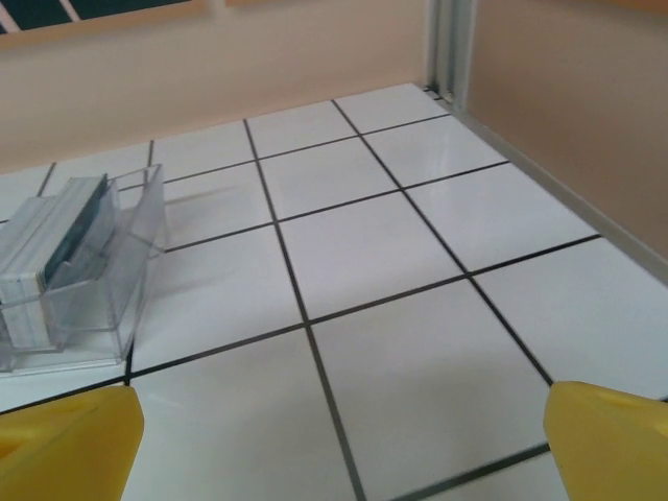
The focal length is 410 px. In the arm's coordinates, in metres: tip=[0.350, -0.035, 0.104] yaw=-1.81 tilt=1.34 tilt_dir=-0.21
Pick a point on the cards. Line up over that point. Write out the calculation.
Cards: at (53, 261)
Going straight down, the gripper lands: below the picture
Error right in the picture ≈ -0.146 m
Error up in the picture ≈ 0.104 m
Picture right, in the arm's axes = (cos(yaw), sin(yaw)) = (cos(-1.81), sin(-1.81)) = (-0.237, -0.972)
Picture up, in the arm's axes = (-sin(yaw), cos(yaw)) = (0.972, -0.237)
Move = error right × picture right + error up × picture up = -0.146 × (-0.237, -0.972) + 0.104 × (0.972, -0.237) = (0.136, 0.117) m
Goal = tip + move = (0.350, -0.035) + (0.136, 0.117) = (0.486, 0.082) m
Length of the move = √(0.136² + 0.117²) = 0.179 m
Lined up to begin with (within 0.02 m)? 0.179 ≥ 0.02, so no
